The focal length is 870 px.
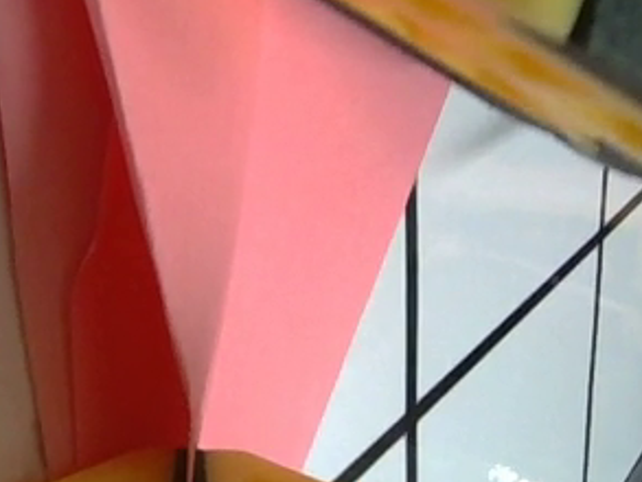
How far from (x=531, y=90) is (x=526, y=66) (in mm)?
13

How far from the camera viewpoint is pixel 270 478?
0.277 feet

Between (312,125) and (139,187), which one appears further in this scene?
(312,125)

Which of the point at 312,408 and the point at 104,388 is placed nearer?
the point at 104,388

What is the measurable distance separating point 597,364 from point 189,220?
18.3 centimetres

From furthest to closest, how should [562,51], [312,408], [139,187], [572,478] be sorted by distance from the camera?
[572,478] > [312,408] > [139,187] > [562,51]

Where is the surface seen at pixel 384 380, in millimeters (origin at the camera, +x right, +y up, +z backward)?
(10, -22, -146)

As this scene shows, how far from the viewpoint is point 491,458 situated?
0.195 meters

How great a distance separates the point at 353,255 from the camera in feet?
0.421

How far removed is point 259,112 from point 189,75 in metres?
0.015

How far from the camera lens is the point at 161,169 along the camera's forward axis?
0.289ft

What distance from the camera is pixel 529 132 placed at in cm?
18.0

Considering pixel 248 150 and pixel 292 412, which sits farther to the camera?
pixel 292 412

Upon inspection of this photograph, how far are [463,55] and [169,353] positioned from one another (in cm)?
4.3

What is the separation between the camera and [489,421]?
0.190 m

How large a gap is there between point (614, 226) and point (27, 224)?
0.640 feet

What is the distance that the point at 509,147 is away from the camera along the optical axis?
172 mm

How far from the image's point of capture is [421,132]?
0.137 metres

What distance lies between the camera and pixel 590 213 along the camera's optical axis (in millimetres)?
224

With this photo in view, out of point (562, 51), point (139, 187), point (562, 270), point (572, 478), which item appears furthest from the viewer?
point (572, 478)

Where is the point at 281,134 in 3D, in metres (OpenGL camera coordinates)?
(-0.005, 0.013, -0.107)

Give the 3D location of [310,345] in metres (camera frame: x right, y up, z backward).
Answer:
(-0.002, -0.014, -0.123)

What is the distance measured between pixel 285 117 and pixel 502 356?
0.100 m
